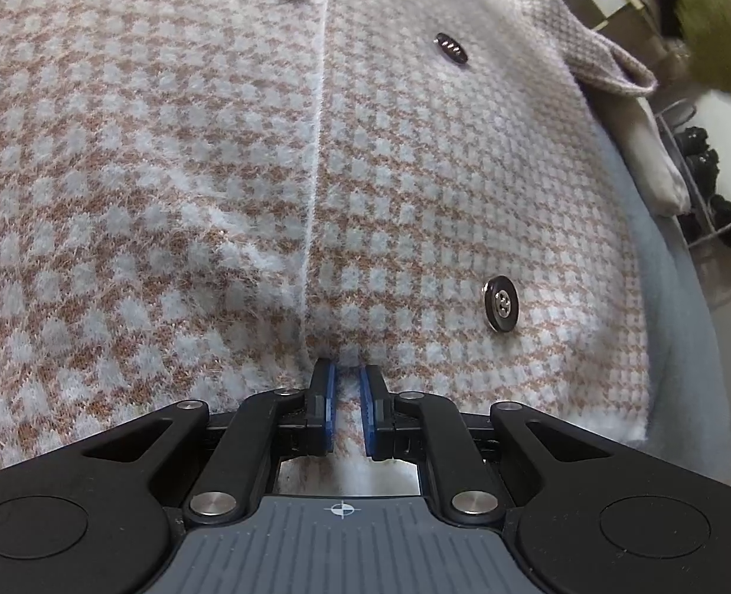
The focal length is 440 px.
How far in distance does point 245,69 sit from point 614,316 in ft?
0.869

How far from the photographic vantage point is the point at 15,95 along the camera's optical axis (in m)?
0.097

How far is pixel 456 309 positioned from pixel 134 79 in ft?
0.506

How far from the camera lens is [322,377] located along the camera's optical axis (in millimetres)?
123

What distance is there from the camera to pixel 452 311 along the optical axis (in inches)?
7.20

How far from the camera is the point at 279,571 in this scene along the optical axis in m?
0.049

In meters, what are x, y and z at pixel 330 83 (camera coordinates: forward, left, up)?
(0.180, 0.015, 0.094)

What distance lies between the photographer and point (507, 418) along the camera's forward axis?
0.091 metres

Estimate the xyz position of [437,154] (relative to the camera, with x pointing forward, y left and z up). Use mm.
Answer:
(201, -34, 67)

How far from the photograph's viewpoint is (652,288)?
37.0cm

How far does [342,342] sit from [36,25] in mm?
168

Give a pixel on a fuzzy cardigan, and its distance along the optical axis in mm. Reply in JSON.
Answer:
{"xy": [166, 149], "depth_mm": 126}

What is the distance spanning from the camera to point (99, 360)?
0.332ft

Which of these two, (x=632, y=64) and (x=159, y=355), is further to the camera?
(x=632, y=64)

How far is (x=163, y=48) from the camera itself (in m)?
0.137

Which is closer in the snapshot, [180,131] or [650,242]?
[180,131]

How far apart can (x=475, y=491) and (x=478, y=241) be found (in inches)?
6.14

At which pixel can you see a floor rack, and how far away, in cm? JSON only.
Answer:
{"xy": [697, 191], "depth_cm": 105.6}

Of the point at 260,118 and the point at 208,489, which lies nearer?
the point at 208,489
